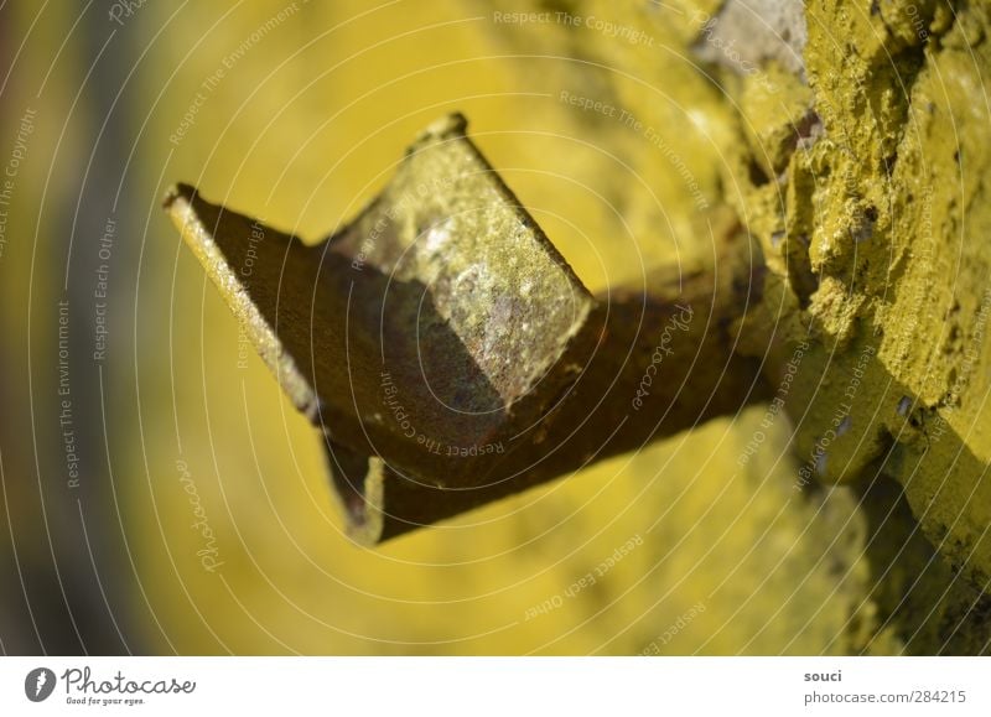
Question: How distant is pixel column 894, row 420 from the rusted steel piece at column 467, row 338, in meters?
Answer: 0.070 meters

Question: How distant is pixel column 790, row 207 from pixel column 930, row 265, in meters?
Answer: 0.026 meters

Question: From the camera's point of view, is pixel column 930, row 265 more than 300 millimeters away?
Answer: no

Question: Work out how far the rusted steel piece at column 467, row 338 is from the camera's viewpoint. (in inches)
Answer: 8.1 inches

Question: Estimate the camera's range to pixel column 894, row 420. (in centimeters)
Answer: 22.3 centimeters

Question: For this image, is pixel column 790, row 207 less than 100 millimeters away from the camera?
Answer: no

